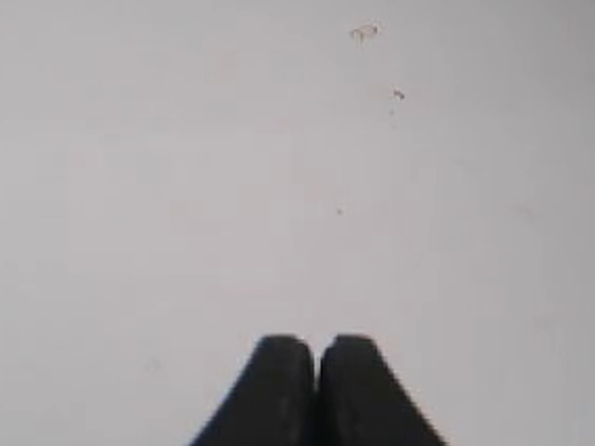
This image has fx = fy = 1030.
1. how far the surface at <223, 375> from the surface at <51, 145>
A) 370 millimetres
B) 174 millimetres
B)
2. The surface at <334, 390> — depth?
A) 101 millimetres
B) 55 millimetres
A)
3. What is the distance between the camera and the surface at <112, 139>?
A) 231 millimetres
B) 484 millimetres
B)
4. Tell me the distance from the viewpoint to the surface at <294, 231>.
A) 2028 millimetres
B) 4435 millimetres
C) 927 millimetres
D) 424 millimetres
D)
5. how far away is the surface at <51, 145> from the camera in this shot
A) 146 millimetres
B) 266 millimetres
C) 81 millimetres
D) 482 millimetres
D)
